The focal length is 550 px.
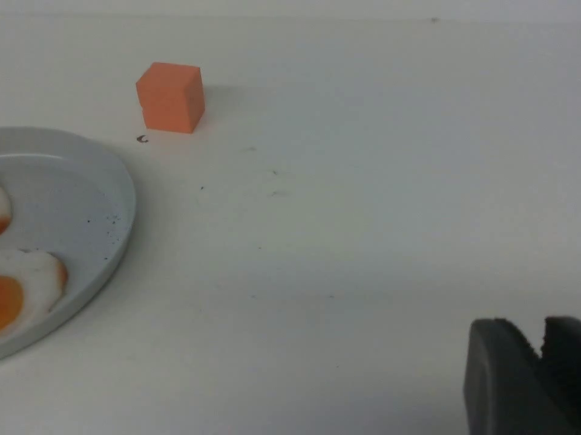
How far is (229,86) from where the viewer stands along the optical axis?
0.446 metres

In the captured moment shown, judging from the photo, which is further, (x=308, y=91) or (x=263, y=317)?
(x=308, y=91)

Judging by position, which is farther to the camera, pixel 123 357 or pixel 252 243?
pixel 252 243

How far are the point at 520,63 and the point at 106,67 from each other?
0.350 m

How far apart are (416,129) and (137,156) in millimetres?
198

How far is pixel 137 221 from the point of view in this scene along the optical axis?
33.1 cm

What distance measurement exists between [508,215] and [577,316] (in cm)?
7.7

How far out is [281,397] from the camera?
24.6 centimetres

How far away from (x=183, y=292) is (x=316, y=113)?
18.8 centimetres

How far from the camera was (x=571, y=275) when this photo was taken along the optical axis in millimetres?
295

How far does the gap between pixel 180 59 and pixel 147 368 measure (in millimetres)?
304

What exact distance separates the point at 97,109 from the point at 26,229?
0.437 ft

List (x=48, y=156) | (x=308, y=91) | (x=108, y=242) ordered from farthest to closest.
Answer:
1. (x=308, y=91)
2. (x=48, y=156)
3. (x=108, y=242)

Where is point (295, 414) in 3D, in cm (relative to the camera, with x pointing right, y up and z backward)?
(0.2, -8.6, -24.0)

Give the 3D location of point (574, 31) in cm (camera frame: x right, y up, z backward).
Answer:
(26.5, 17.4, -51.1)

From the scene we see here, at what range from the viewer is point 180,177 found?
362mm

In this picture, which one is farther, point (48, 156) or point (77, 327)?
point (48, 156)

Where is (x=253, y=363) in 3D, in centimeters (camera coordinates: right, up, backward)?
(-1.8, -6.9, -25.9)

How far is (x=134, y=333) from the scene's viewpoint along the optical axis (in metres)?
0.272

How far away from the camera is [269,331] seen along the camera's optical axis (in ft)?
0.891

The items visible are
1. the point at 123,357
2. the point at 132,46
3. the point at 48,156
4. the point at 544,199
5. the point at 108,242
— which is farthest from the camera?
the point at 132,46

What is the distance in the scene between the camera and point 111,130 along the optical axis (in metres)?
0.401

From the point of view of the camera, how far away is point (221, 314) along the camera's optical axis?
0.918ft
